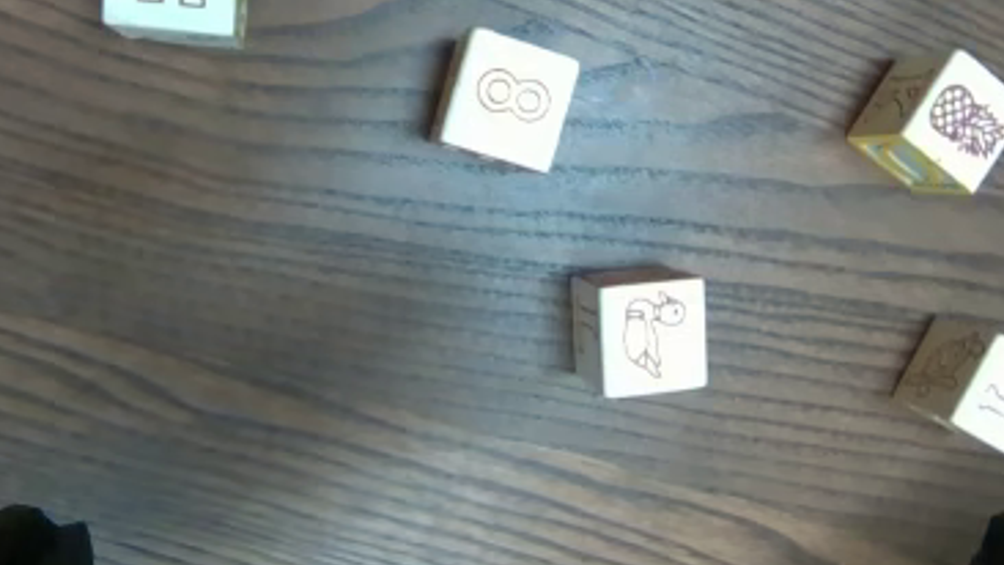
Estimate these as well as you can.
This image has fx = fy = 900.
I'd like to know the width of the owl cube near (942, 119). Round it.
4 cm
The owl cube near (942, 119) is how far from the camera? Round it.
25 cm
